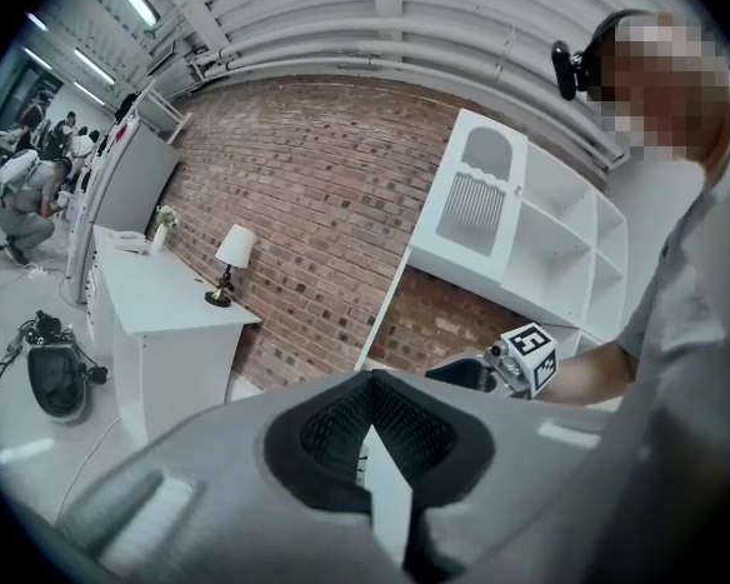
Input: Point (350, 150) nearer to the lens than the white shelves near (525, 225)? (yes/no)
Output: No.
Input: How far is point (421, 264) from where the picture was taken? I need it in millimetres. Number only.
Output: 682
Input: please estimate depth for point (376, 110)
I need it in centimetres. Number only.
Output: 89.1
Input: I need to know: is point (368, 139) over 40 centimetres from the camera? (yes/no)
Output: Yes.
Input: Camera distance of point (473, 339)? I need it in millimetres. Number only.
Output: 786
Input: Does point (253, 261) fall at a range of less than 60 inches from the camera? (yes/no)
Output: Yes.
